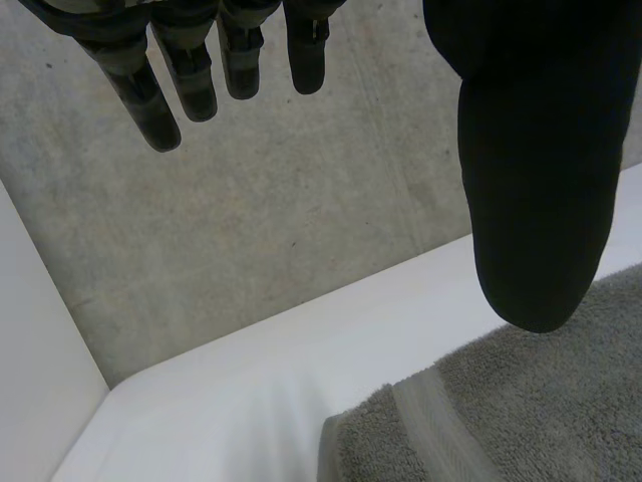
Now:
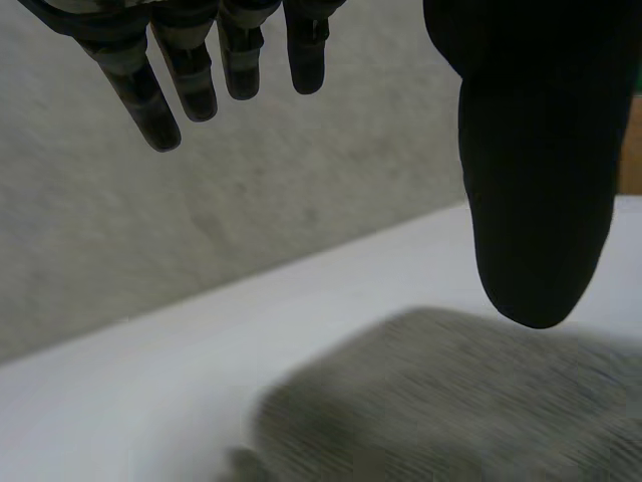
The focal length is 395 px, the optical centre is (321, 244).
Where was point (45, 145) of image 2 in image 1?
[294, 135]
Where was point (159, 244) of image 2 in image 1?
[381, 213]
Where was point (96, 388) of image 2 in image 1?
[375, 329]
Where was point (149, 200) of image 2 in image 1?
[372, 174]
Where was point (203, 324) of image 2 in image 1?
[441, 279]
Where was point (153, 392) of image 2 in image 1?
[434, 330]
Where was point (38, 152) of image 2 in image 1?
[289, 141]
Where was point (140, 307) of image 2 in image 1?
[368, 269]
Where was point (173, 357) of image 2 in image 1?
[431, 305]
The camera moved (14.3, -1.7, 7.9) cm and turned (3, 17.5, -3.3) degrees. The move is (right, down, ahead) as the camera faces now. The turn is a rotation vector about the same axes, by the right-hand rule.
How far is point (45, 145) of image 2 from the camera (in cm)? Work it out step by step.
Match in image 1: (294, 135)
Lens distortion: small
Corrected for the turn = (294, 135) rotated by (-3, -17.5, 3.3) degrees = (174, 145)
Disparity in x = 174 − 45 = 129 px
Pixels from centre = 174 − 321 = -147 px
Depth = (focal length × move right − pixels from centre × move ahead) / disparity = (395 × 14.3 − (-147) × 7.9) / 129 = (5648.5 − (-1161.3)) / 129 = 6809.8 / 129 = 52.8 cm
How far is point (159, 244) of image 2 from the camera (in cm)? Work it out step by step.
Match in image 1: (381, 213)
Lens distortion: small
Corrected for the turn = (381, 213) rotated by (-3, -17.5, 3.3) degrees = (261, 234)
Disparity in x = 261 − 159 = 102 px
Pixels from centre = 261 − 321 = -60 px
Depth = (focal length × move right − pixels from centre × move ahead) / disparity = (395 × 14.3 − (-60) × 7.9) / 102 = (5648.5 − (-474)) / 102 = 6122.5 / 102 = 60.0 cm
